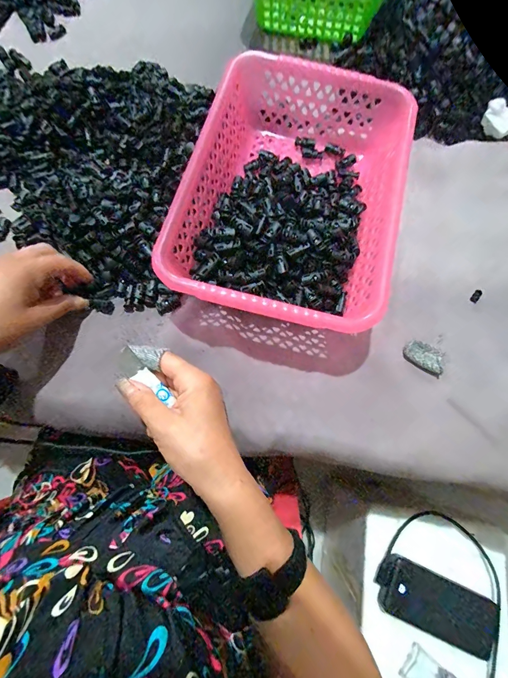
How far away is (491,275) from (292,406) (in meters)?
0.282

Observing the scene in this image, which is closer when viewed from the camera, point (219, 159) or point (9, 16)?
point (219, 159)

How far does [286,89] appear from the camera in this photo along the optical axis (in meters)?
0.390

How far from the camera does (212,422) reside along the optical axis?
25.6 cm

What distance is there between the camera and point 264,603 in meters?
0.251

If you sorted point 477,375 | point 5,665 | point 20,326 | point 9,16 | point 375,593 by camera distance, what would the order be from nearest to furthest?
1. point 5,665
2. point 20,326
3. point 477,375
4. point 375,593
5. point 9,16

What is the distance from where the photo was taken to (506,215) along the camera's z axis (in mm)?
382

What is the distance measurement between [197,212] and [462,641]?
685mm

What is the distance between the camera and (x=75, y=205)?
1.204 ft

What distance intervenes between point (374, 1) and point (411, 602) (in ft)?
2.811

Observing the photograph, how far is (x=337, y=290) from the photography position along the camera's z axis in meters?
0.340

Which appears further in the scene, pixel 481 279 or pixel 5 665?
pixel 481 279

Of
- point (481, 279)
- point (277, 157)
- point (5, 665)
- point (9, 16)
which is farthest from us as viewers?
point (9, 16)

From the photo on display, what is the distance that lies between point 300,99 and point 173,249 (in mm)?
261

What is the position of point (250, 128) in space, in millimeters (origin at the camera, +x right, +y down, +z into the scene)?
(-5, -277, 420)

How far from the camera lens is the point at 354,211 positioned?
14.52 inches

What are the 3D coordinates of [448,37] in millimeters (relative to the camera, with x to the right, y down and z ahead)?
(249, -385, 408)

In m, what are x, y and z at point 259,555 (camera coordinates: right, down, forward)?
(0.004, 0.166, 0.245)

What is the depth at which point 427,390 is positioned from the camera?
33.8 centimetres

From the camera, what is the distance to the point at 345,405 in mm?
331

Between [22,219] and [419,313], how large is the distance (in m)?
0.488

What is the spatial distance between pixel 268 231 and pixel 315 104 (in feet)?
0.651

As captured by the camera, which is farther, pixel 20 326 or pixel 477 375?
pixel 477 375
